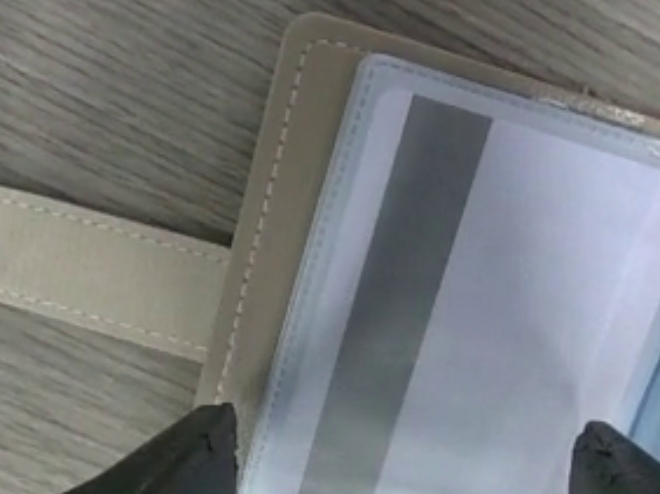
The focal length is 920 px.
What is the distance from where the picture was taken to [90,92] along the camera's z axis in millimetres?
157

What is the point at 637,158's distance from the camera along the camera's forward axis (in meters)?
0.151

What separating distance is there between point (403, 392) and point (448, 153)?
43 millimetres

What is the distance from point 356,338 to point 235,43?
5.3 centimetres

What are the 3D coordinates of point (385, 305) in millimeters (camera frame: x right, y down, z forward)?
(10, 10, 159)

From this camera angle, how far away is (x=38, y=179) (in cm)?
16.1

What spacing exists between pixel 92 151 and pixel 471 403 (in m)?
0.078

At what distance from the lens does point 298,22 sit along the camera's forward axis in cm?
15.2

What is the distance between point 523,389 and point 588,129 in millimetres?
46

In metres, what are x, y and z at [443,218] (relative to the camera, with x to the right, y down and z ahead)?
(0.019, -0.005, 0.156)

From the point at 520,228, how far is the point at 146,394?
7.3 centimetres

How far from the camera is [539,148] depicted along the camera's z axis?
15.2 cm

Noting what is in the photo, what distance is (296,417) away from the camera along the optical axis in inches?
6.49

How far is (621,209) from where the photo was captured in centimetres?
15.2

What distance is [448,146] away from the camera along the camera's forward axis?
153 millimetres

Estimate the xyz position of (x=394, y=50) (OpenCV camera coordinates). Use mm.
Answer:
(11, -32, 151)

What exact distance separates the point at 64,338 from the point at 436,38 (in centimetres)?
8.3

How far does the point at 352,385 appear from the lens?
0.533 ft
